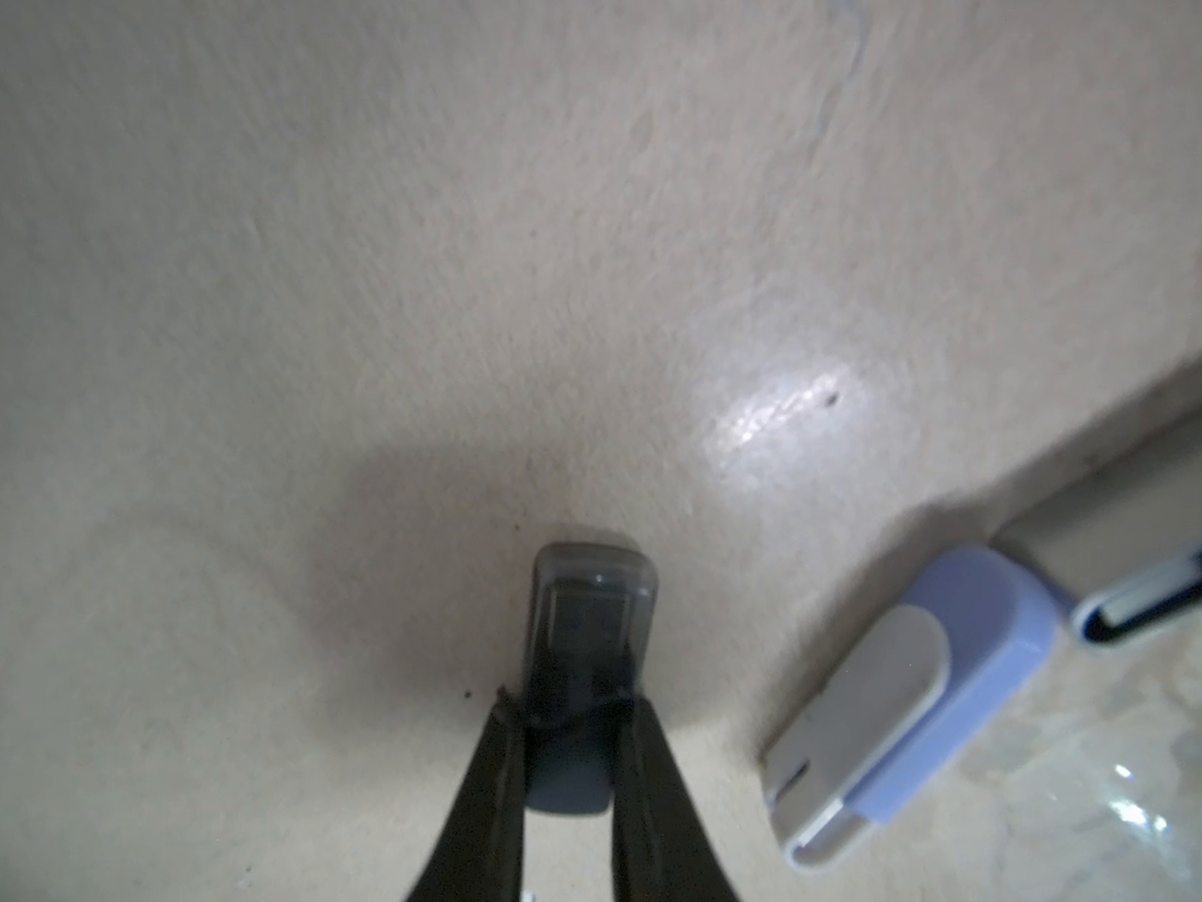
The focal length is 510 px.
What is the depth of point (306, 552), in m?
0.075
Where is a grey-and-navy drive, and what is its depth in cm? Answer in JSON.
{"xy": [1156, 538], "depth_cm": 6.9}
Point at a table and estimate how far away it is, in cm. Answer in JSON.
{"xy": [345, 234], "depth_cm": 5.9}
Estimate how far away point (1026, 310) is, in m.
0.062
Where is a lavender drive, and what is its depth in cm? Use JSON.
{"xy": [907, 703], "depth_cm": 7.4}
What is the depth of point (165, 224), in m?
0.059
